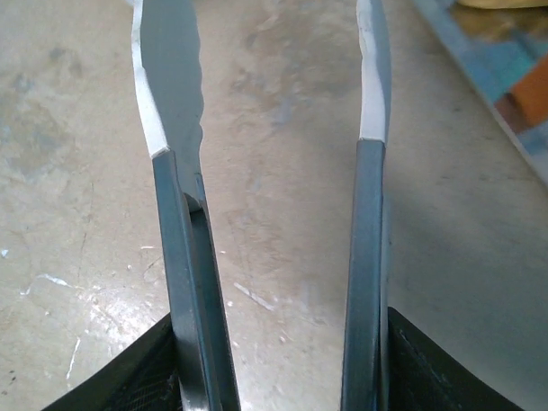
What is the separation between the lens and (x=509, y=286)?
0.181 metres

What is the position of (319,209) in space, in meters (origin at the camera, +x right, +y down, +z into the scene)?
(0.026, 0.002, 0.199)

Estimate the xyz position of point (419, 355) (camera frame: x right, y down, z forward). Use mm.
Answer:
(28, 28, 66)

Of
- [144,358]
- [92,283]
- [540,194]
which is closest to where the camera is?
[144,358]

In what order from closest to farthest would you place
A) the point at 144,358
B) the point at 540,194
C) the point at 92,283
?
the point at 144,358, the point at 540,194, the point at 92,283

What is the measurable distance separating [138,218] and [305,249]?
10.1 cm

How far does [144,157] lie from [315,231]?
11.3cm

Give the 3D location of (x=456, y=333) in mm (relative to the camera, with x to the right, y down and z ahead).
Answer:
(95, 66, 181)

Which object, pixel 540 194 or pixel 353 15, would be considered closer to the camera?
pixel 540 194

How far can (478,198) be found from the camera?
0.625 ft

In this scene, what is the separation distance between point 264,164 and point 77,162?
0.118 m

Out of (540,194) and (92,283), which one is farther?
(92,283)

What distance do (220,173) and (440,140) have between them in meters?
0.127

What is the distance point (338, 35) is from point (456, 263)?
15.0 cm

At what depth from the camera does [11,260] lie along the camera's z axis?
0.216 metres

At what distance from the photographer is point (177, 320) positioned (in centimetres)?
8.0

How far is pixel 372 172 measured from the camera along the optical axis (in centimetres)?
8.7

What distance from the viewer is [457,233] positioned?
0.619ft

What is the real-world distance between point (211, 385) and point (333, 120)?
16.5 cm

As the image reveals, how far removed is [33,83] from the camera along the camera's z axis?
0.769 ft

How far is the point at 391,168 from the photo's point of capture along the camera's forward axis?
198 mm

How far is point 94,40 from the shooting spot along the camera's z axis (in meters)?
0.234
